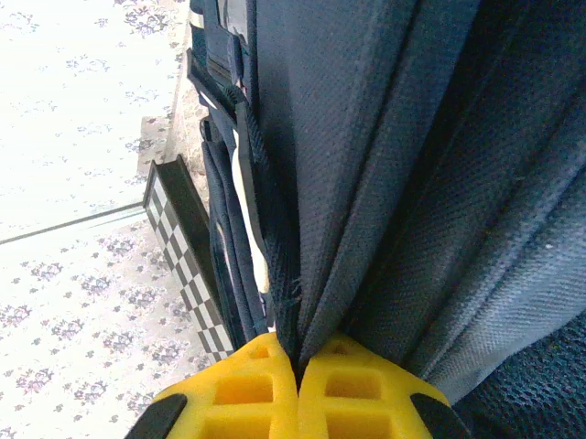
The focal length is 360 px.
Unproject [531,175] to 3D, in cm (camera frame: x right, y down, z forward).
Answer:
(3.8, -0.7, 5.6)

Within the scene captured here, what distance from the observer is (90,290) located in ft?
2.168

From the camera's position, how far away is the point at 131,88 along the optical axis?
1.578 ft

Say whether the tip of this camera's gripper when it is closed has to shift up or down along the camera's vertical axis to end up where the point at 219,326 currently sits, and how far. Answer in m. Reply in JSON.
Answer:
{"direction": "down", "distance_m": 0.120}

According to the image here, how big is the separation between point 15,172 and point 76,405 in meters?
0.382

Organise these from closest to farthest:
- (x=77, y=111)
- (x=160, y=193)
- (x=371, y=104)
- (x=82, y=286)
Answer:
1. (x=371, y=104)
2. (x=77, y=111)
3. (x=160, y=193)
4. (x=82, y=286)

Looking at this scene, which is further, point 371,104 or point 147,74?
point 147,74

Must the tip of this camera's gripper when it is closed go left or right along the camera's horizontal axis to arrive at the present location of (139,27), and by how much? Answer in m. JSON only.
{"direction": "left", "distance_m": 0.179}

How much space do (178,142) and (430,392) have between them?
0.538 meters

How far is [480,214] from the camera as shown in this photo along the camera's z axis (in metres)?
0.062

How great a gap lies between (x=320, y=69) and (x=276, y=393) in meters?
0.059

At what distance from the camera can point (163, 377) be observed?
0.646 m

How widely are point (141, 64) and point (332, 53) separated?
0.474 m

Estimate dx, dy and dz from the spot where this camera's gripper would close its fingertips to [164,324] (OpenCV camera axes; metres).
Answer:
(-0.252, 0.166, 0.594)

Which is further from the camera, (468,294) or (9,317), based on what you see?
(9,317)

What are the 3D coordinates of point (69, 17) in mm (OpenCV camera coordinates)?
(-229, -206, 361)

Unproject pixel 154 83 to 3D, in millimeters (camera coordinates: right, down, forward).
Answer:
(-195, -190, 494)

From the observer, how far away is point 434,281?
70 millimetres

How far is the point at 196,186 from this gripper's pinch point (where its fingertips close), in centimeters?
47.2

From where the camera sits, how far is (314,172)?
7.0 cm

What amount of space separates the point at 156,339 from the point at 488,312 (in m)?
0.703

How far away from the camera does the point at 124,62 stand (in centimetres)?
44.0

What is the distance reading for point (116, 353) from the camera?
0.634 metres

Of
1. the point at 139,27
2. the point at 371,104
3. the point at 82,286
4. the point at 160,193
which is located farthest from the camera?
the point at 82,286

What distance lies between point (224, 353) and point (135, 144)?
36.8 cm

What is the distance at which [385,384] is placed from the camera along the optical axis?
66 mm
